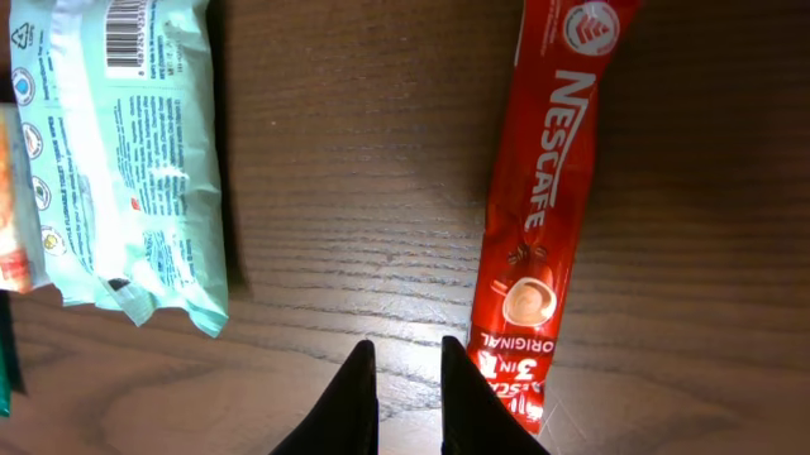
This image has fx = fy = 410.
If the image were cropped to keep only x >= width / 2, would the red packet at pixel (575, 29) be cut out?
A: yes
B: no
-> B
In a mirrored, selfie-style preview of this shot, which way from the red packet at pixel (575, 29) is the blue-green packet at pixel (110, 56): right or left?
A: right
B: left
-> A
